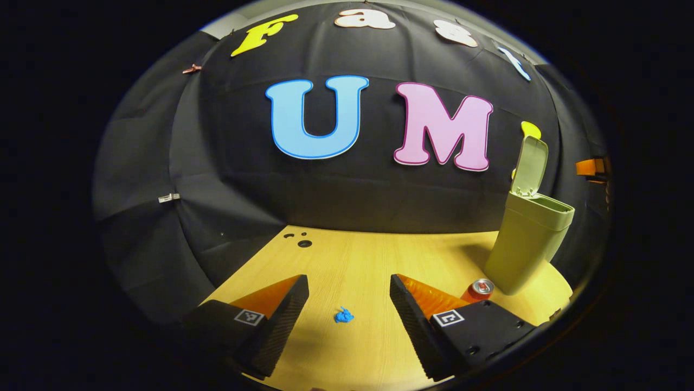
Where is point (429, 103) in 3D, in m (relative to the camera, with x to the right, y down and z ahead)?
(0.255, -0.341, 0.417)

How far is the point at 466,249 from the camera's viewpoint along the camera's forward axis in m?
0.504

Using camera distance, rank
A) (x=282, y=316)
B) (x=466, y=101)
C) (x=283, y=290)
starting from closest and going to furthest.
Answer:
1. (x=282, y=316)
2. (x=283, y=290)
3. (x=466, y=101)

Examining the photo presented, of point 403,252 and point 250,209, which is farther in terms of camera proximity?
point 250,209

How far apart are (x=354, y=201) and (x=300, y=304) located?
0.484 m

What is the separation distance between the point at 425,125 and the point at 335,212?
1.481ft

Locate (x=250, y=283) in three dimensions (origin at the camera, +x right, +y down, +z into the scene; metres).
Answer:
(-0.249, 0.240, 0.349)

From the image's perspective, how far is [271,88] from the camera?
0.426 m

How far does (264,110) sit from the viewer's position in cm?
46.2

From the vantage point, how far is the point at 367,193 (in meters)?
0.568

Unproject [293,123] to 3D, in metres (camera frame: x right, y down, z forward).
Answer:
(-0.170, -0.277, 0.478)

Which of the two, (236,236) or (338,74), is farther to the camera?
(236,236)

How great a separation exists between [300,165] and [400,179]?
0.330 metres

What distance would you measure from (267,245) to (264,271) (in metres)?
0.152

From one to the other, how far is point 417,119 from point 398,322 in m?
0.604

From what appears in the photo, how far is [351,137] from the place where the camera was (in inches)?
19.30

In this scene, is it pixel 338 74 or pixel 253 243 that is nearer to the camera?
pixel 338 74

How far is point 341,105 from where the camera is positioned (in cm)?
45.1

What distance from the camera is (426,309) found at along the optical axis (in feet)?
0.261

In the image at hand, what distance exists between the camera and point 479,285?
0.224 meters

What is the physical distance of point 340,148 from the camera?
50.5cm

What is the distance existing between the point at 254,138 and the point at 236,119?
13.1 centimetres

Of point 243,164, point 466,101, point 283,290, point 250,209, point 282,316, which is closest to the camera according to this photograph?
point 282,316
